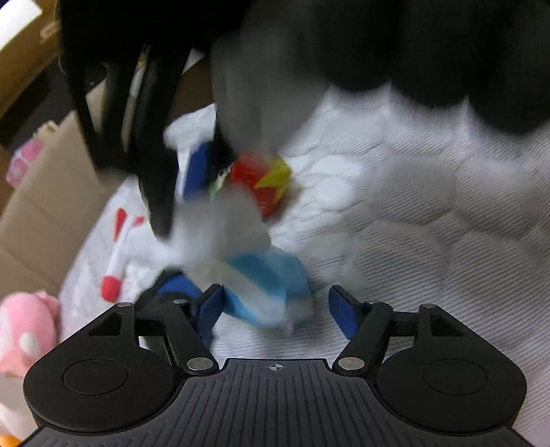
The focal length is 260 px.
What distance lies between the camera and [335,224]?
206 mm

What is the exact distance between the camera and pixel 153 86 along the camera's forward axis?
6.8 cm

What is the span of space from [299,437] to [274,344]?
0.146 m

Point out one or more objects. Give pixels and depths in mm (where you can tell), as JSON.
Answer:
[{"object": "cardboard box", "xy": [41, 192]}, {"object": "white bedcover", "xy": [430, 240], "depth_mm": 152}]

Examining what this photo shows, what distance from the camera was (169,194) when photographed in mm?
119

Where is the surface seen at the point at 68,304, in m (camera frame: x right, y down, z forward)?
(-0.564, 0.211, 0.509)

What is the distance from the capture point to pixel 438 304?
128 millimetres

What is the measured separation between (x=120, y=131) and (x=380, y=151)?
0.216 meters

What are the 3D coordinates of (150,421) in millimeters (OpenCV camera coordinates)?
(-26, 41, 38)

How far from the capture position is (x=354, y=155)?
23.8 cm

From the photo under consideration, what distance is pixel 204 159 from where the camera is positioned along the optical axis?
12.9 cm

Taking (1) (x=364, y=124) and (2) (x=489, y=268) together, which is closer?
(2) (x=489, y=268)

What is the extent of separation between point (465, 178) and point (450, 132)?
5.8cm

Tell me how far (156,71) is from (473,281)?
187mm

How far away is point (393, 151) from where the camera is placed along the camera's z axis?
0.214 m

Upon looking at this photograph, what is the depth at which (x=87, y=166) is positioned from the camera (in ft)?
2.286

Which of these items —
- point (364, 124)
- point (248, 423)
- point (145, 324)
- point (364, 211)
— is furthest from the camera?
point (364, 124)

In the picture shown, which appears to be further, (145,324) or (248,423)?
(145,324)
